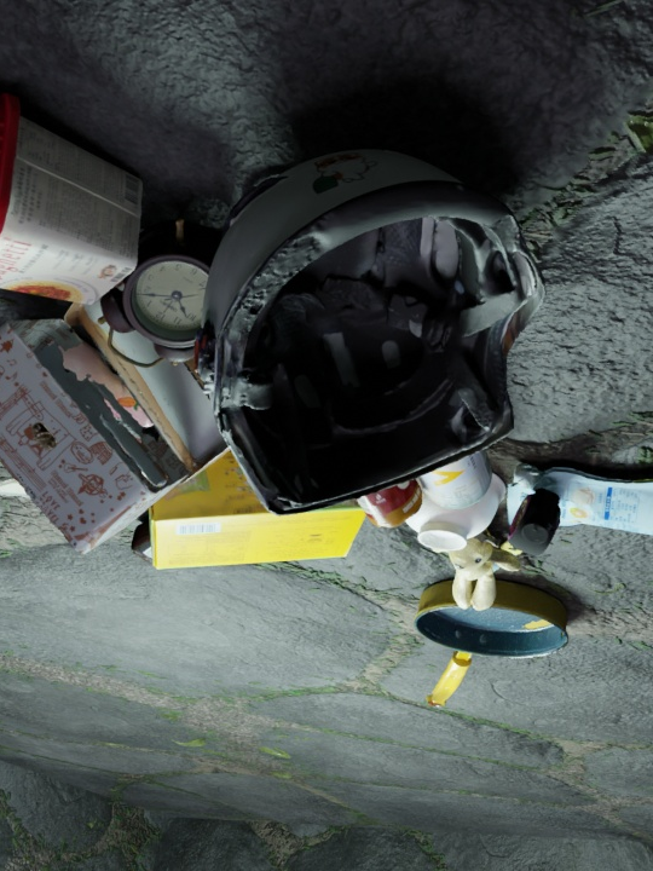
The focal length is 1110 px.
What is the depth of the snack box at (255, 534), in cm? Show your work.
Edge pixels: (148, 526), (364, 514)
True size ≈ 21.9 cm
Size in the image = √((364 − 148)² + (526 − 514)²) = 216 px
Distance = focal length × true size ÷ size in the image = 1110 × 21.9 ÷ 216 = 112.5 cm
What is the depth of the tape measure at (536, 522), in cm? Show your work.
Edge pixels: (553, 492), (521, 552)
True size ≈ 6.6 cm
Size in the image = √((553 − 521)² + (552 − 492)²) = 68 px
Distance = focal length × true size ÷ size in the image = 1110 × 6.6 ÷ 68 = 107.7 cm
